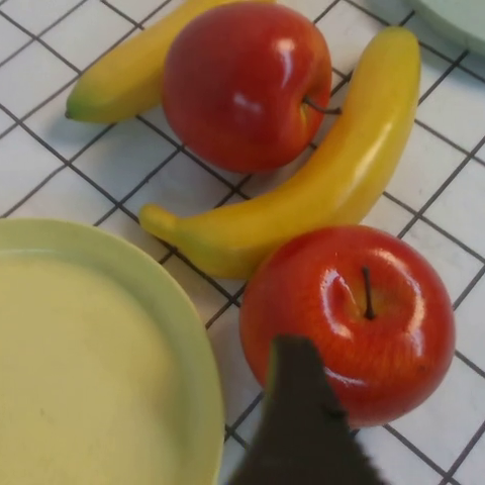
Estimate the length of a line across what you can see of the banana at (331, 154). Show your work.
Real size ~ 13.8 cm
Opposite edges: (190, 259), (418, 90)
Size in the image = sqrt((418 - 190)**2 + (259 - 90)**2) = 284 px
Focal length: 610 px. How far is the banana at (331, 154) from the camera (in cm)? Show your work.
Depth = focal length * real size / size in the image = 610 * 13.8 / 284 = 29.6 cm
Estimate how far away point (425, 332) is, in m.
0.217
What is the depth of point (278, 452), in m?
0.076
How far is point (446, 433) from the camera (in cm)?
26.3
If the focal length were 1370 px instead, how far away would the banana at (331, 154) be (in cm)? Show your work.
Depth = focal length * real size / size in the image = 1370 * 13.8 / 284 = 66.6 cm
